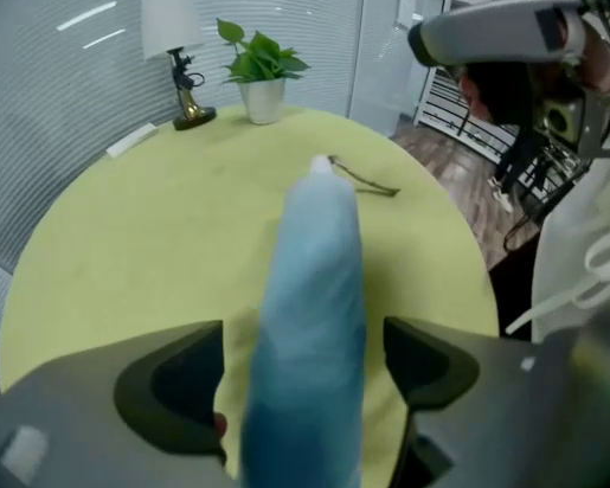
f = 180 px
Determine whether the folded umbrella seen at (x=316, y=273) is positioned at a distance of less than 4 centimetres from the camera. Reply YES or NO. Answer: NO
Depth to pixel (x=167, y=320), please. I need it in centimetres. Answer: 13
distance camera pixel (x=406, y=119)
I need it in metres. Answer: 2.11
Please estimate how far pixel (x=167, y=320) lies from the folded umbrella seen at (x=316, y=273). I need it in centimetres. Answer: 14
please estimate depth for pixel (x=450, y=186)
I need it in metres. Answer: 1.43
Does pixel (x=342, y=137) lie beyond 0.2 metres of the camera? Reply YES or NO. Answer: YES
